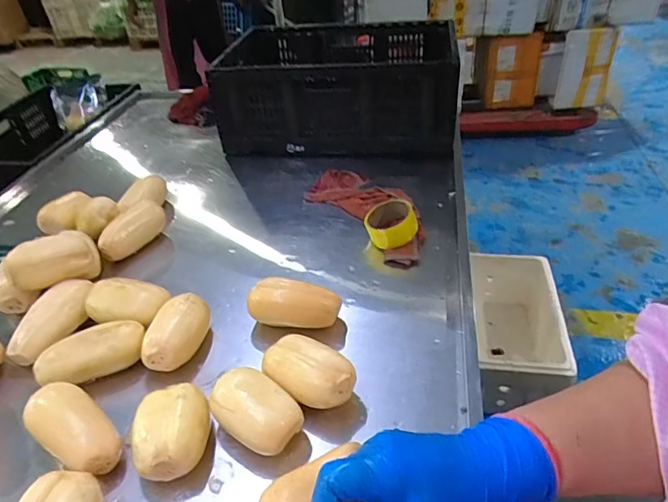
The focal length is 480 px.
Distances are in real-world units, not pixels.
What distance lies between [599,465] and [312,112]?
988 mm

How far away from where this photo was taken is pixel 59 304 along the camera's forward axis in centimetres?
74.2

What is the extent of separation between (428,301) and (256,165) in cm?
62.7

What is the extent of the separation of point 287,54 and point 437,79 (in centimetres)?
58.4

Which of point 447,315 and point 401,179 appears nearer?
point 447,315

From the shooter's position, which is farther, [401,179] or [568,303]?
[568,303]

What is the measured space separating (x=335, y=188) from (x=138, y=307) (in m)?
0.500

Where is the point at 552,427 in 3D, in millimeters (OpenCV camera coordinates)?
(149, 119, 325)

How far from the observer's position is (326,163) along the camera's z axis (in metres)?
1.234

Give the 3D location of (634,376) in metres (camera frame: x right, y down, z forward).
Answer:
(0.227, 0.095, 0.361)

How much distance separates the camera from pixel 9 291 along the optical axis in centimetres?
79.6

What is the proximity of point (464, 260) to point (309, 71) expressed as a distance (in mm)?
575

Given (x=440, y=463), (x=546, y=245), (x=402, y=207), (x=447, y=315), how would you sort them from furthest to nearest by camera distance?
1. (x=546, y=245)
2. (x=402, y=207)
3. (x=447, y=315)
4. (x=440, y=463)

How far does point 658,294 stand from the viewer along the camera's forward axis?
1852mm

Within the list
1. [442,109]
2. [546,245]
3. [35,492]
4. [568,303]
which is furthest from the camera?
[546,245]

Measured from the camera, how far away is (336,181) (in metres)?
1.081

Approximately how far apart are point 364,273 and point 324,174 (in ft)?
1.187

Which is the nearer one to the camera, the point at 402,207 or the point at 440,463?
the point at 440,463

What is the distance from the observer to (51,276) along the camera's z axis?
780 millimetres

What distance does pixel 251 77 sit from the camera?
1108 millimetres

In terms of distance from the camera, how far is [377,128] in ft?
3.793

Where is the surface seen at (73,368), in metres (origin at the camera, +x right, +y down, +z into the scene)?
(-0.360, 0.161, 0.659)

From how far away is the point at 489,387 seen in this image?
1.390 metres
